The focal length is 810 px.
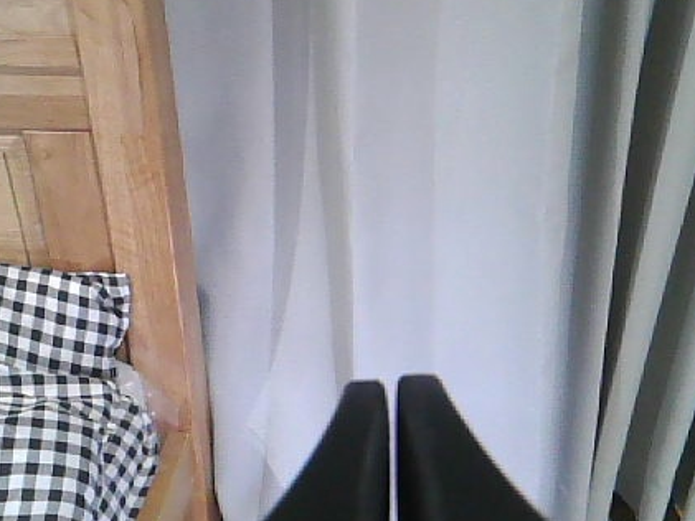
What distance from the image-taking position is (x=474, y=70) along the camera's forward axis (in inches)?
31.77

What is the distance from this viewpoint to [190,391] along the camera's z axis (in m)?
0.885

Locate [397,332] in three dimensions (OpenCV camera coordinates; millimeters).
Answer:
(55, 79, 901)

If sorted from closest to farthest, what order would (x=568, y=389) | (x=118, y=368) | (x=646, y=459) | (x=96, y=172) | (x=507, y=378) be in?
(x=96, y=172)
(x=118, y=368)
(x=507, y=378)
(x=568, y=389)
(x=646, y=459)

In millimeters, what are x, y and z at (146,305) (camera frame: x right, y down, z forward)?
(-200, 45, 827)

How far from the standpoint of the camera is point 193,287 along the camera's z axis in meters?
0.873

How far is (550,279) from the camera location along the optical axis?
88.5 centimetres

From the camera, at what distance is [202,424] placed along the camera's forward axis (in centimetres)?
93.2

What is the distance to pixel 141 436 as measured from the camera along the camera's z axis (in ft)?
2.638

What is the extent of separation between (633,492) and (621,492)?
34mm

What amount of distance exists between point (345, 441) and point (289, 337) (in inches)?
33.47

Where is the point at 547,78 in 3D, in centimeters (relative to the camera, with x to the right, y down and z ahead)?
(19.8, -18.1, 79.9)

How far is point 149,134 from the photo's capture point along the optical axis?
29.13 inches

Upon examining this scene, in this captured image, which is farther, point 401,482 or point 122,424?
point 122,424

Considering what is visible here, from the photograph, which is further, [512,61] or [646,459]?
[646,459]

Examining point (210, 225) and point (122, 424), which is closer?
point (122, 424)

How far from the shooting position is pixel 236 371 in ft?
3.117

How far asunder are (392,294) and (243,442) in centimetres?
26.0

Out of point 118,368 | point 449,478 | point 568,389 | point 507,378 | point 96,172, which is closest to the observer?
point 449,478

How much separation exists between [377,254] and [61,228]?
1.021 ft

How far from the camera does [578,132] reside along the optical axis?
0.905 metres

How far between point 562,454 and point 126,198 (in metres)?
0.707

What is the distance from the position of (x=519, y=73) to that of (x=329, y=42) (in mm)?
191
